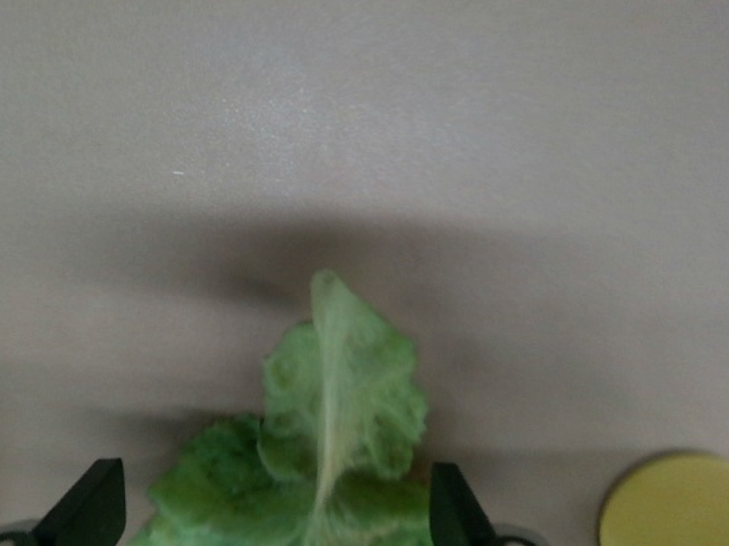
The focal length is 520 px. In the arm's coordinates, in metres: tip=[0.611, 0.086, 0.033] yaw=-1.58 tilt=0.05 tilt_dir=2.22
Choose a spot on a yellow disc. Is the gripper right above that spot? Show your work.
Yellow disc: pixel (670, 513)
Spot straight below the gripper: (288, 444)
Error right in the picture ≈ 0.144 m
Error up in the picture ≈ -0.034 m
Picture right, in the arm's axes = (cos(yaw), sin(yaw)) = (cos(-1.58), sin(-1.58)) = (-0.009, -1.000)
Picture up, in the arm's axes = (-sin(yaw), cos(yaw)) = (1.000, -0.009)
Move = error right * picture right + error up * picture up = 0.144 * (-0.009, -1.000) + (-0.034) * (1.000, -0.009) = (-0.035, -0.144) m
Goal = tip + move = (0.611, 0.086) + (-0.035, -0.144) = (0.576, -0.058) m
Length of the move = sqrt((-0.035)^2 + (-0.144)^2) = 0.148 m
Lined up (within 0.02 m)? 0.148 >= 0.02, so no
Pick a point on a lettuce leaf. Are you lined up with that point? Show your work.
Lettuce leaf: pixel (314, 499)
Spot straight below the gripper: (288, 444)
Error right in the picture ≈ 0.009 m
Error up in the picture ≈ -0.021 m
Picture right, in the arm's axes = (cos(yaw), sin(yaw)) = (cos(-1.58), sin(-1.58)) = (-0.009, -1.000)
Picture up, in the arm's axes = (-sin(yaw), cos(yaw)) = (1.000, -0.009)
Move = error right * picture right + error up * picture up = 0.009 * (-0.009, -1.000) + (-0.021) * (1.000, -0.009) = (-0.021, -0.009) m
Goal = tip + move = (0.611, 0.086) + (-0.021, -0.009) = (0.590, 0.077) m
Length of the move = sqrt((-0.021)^2 + (-0.009)^2) = 0.023 m
Lined up (within 0.02 m)? 0.023 >= 0.02, so no
